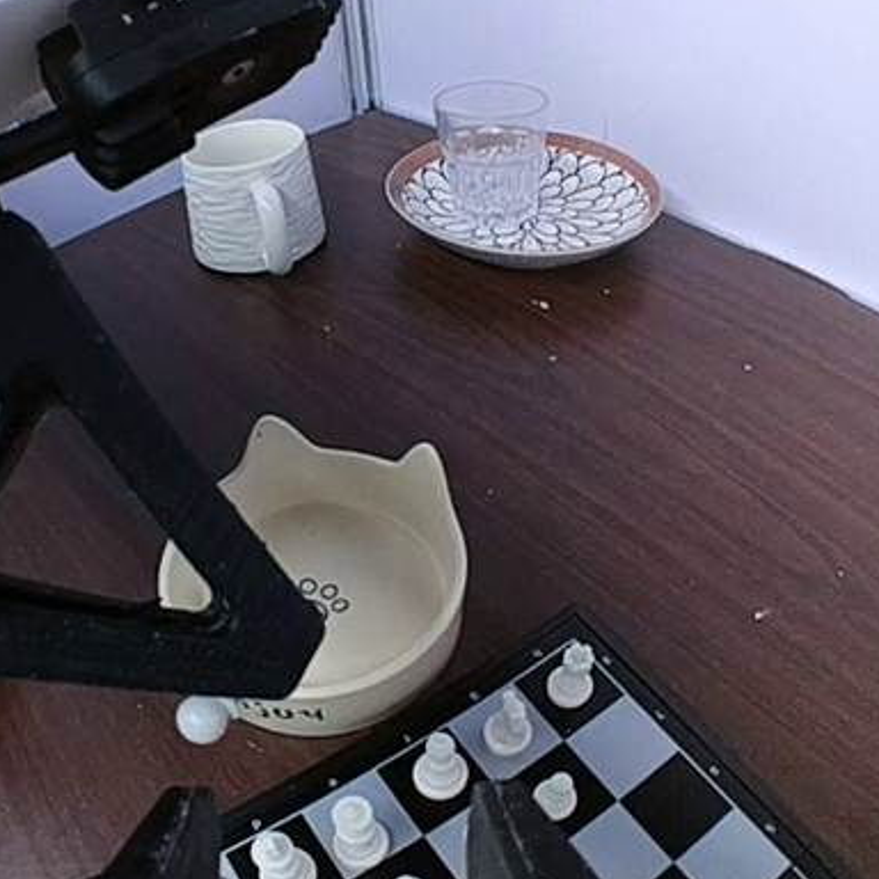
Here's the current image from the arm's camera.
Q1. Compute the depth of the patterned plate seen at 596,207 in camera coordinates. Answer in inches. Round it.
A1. About 22 inches.

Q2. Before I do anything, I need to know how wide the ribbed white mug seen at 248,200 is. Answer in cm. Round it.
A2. Best guess: 10 centimeters.

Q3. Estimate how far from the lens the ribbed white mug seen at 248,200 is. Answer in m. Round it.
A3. Close to 0.52 meters.

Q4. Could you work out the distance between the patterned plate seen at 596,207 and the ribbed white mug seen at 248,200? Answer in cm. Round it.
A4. Somewhere around 26 centimeters.

